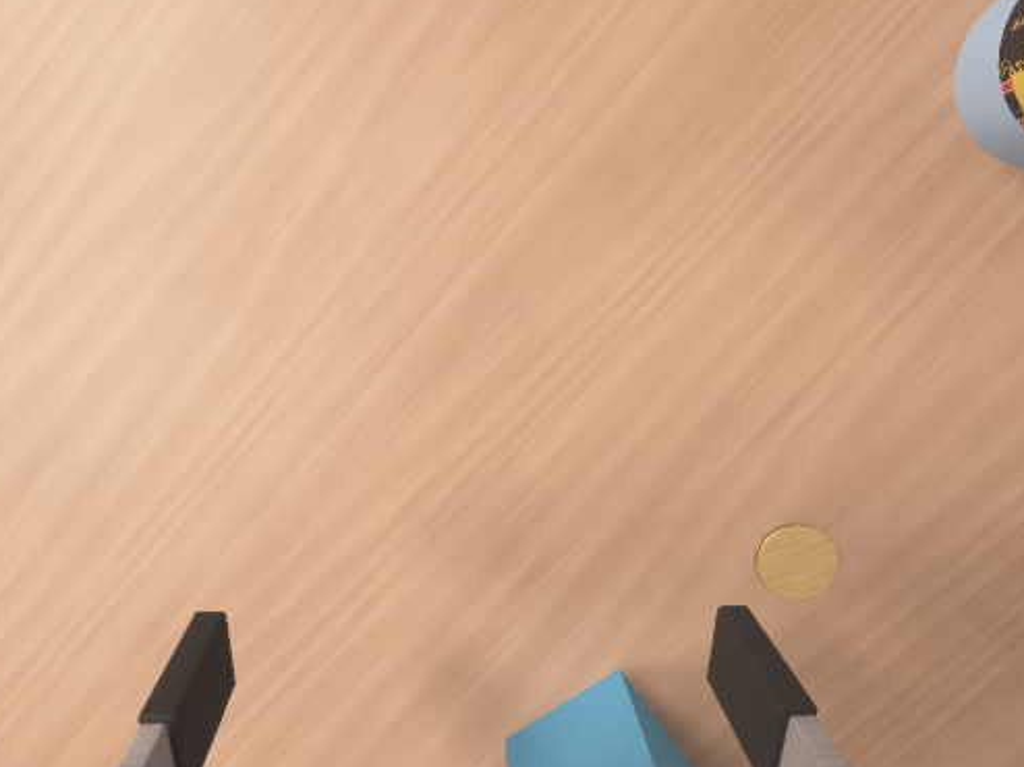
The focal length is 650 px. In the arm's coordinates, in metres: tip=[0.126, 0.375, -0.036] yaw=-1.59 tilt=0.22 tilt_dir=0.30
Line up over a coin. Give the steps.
Coin: pixel (797, 560)
Going straight down, the gripper lands at: (478, 542)
Offset right in the picture ~ 0.090 m
Offset up in the picture ~ -0.003 m
Picture right, in the arm's axes = (cos(yaw), sin(yaw)) = (cos(-1.59), sin(-1.59)) = (-0.019, -1.000)
Picture up, in the arm's axes = (-sin(yaw), cos(yaw)) = (1.000, -0.019)
Move = offset right * picture right + offset up * picture up = 0.090 * (-0.019, -1.000) + (-0.003) * (1.000, -0.019) = (-0.005, -0.090) m
Goal = tip + move = (0.126, 0.375) + (-0.005, -0.090) = (0.121, 0.285) m
Distance to move = sqrt((-0.005)**2 + (-0.090)**2) = 0.090 m
Lined up already (within 0.02 m)? 0.090 >= 0.02, so no
